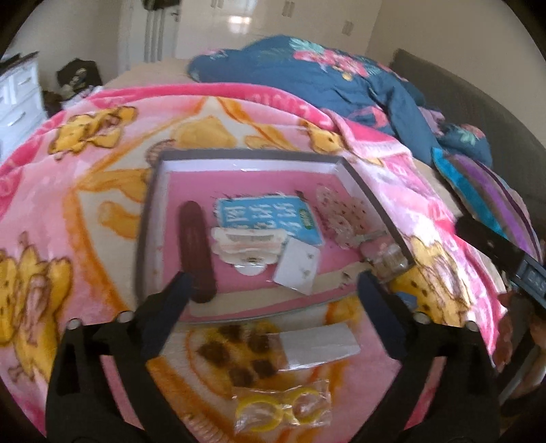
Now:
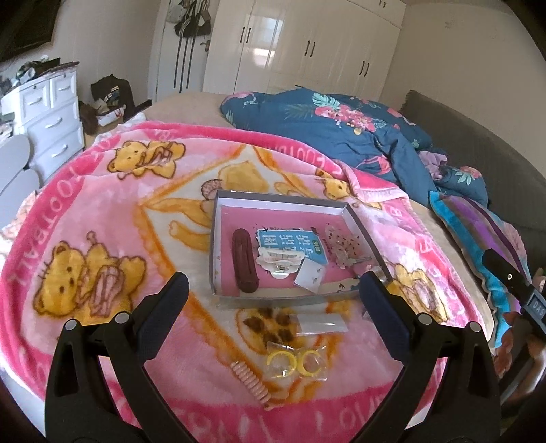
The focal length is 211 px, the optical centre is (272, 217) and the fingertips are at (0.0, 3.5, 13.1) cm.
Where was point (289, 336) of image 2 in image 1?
[269, 370]
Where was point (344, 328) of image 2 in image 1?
[353, 347]
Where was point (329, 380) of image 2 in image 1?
[333, 422]
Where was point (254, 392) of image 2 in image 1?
out of view
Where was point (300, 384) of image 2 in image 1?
[290, 434]
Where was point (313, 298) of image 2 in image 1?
[303, 304]
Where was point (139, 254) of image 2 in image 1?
[66, 253]
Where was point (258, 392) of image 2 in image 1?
out of view
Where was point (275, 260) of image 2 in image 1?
[240, 249]
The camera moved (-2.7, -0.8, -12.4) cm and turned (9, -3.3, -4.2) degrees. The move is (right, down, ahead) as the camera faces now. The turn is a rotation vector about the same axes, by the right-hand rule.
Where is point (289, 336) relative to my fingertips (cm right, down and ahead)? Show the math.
Match in image 1: (269, 370)
Lens distortion: too large to triangulate
Depth by eye ≈ 24.8 cm
Right of the camera ≈ 2.2 cm
Down from the camera ≈ 16.0 cm
Offset = (right, down, depth) − fingertips = (2.2, 16.0, 24.8) − (0.0, 3.5, 13.1) = (2.2, 12.5, 11.7) cm
Would the fingertips close on that exact spot? no
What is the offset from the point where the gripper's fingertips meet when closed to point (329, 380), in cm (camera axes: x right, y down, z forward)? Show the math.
Match in image 1: (333, 422)
Lens distortion: too large to triangulate
Depth by eye ≈ 20.7 cm
Right of the camera ≈ 7.4 cm
Down from the camera ≈ 21.5 cm
Offset = (right, down, depth) − fingertips = (7.4, 21.5, 20.7) − (0.0, 3.5, 13.1) = (7.4, 18.0, 7.6) cm
Would the fingertips close on that exact spot? no
